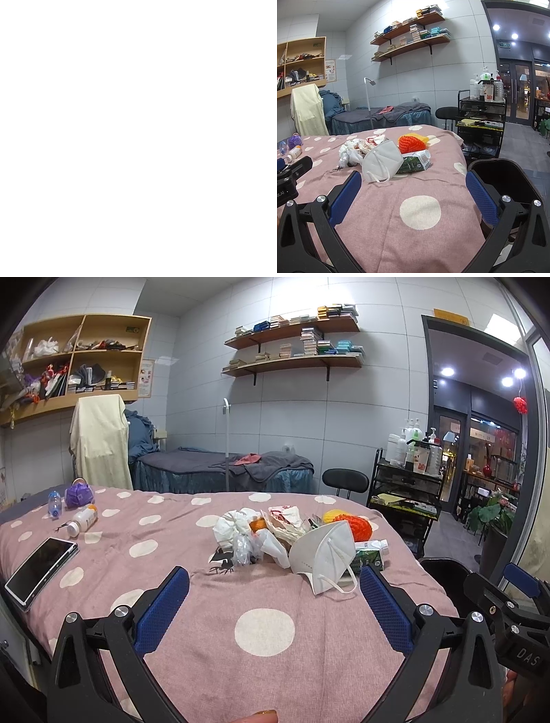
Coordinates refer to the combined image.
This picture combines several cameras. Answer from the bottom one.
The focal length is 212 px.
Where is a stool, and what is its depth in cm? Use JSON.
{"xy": [346, 480], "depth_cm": 127.7}
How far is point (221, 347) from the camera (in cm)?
176.5
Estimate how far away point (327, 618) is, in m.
0.226
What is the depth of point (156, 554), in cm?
36.8
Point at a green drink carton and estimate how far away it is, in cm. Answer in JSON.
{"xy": [370, 553], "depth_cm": 33.4}
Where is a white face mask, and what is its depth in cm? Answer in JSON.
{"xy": [323, 552], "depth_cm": 28.1}
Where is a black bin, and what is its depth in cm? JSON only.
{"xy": [444, 575], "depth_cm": 44.1}
